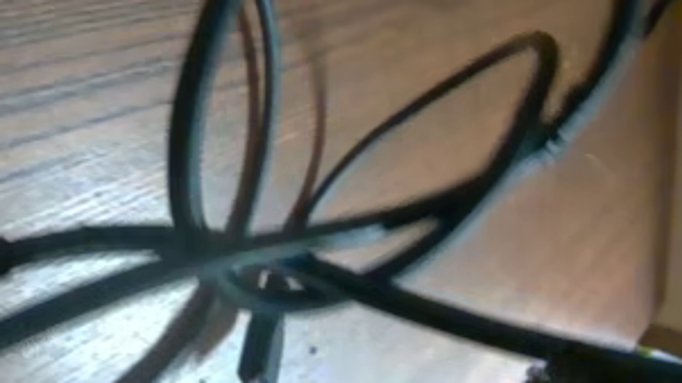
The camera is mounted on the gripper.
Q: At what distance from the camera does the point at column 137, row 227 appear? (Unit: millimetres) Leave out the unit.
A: 237
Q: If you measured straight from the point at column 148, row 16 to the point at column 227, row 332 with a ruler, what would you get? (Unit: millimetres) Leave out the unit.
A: 126
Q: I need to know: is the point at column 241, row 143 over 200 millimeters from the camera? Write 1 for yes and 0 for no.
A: 1
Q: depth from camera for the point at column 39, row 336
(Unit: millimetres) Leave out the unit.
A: 215
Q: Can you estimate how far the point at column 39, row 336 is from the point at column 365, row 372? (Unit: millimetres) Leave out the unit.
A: 193
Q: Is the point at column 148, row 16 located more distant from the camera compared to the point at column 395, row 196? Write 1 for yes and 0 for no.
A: 0
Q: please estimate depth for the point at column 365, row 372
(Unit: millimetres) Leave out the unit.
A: 374
